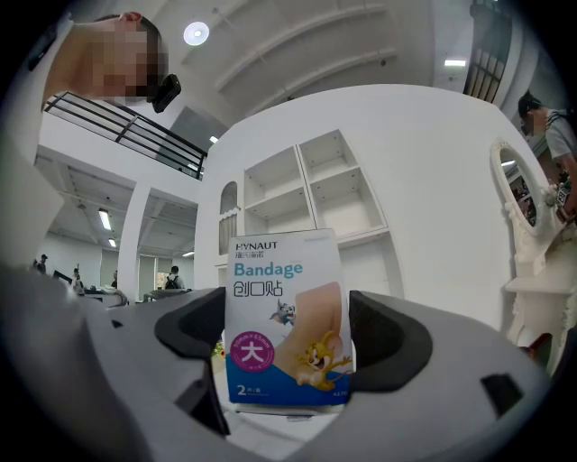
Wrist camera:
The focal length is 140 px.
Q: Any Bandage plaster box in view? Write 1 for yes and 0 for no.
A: 1
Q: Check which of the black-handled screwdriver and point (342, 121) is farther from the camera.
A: I'd need a view that shows the black-handled screwdriver, and this one doesn't.
